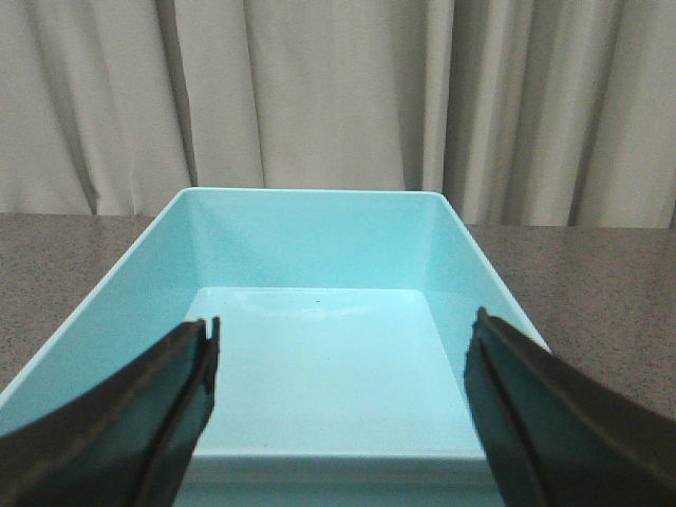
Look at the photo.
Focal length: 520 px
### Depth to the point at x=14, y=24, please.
59.5 cm

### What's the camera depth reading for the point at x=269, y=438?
33.1 cm

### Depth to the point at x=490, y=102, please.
65.2 cm

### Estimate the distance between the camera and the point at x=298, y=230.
49.3 cm

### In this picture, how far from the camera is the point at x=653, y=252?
63.3 cm

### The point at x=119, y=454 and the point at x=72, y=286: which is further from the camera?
The point at x=72, y=286

